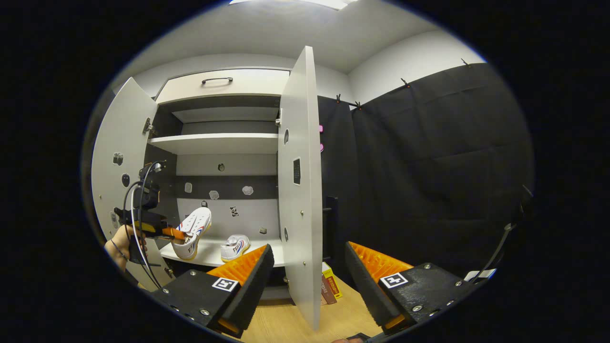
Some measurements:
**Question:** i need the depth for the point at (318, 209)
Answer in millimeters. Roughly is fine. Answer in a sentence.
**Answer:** As far as I can tell, the point at (318, 209) is 174 mm from the camera.

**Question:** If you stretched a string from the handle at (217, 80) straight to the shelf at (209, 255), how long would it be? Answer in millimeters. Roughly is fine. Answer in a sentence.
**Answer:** Going straight from the handle at (217, 80) to the shelf at (209, 255) covers 683 mm.

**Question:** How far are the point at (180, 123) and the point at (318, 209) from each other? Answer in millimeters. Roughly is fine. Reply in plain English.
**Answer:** Straight-line distance, the point at (180, 123) to the point at (318, 209): 741 mm.

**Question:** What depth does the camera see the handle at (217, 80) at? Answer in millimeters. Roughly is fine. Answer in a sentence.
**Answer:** The camera is separated from the handle at (217, 80) by 352 mm.

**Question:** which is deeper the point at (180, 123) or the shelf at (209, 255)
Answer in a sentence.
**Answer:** Of the point at (180, 123) and the shelf at (209, 255), the one with the larger depth is the point at (180, 123).

